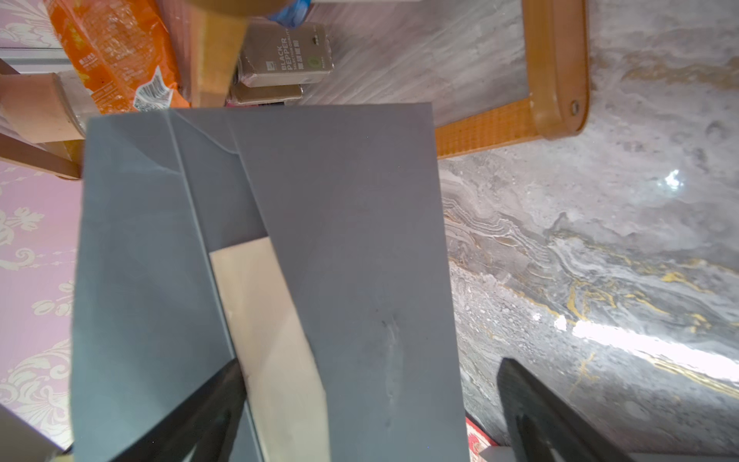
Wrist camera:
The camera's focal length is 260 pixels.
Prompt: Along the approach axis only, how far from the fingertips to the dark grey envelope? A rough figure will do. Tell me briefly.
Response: Approximately 20 mm.

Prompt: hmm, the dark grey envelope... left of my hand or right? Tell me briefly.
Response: The dark grey envelope? left.

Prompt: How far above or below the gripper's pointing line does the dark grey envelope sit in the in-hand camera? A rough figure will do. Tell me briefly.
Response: Moving 62 mm up aligns it.

